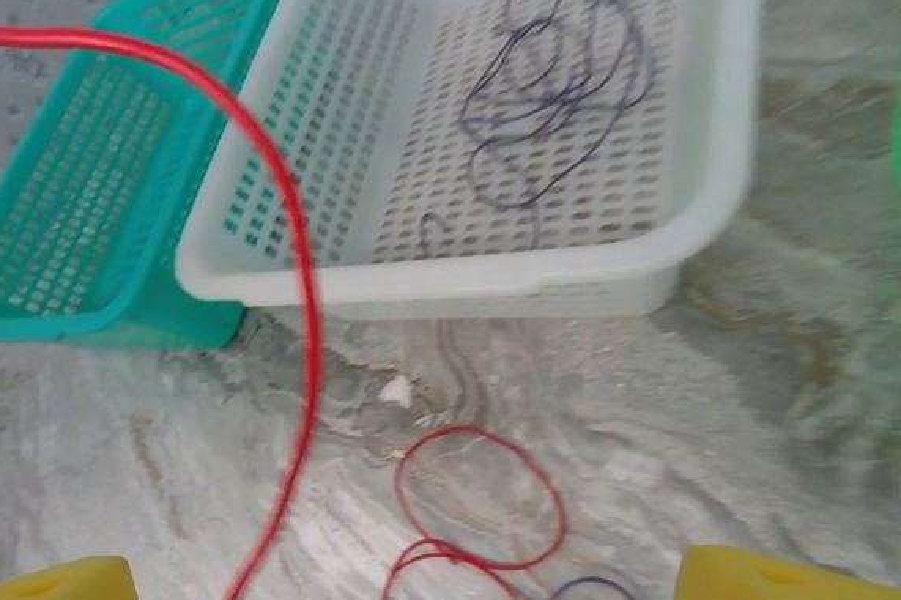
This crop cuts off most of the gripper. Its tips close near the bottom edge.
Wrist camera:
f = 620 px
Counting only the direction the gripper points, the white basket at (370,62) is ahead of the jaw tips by 0.410 m.
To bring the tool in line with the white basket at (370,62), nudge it left.
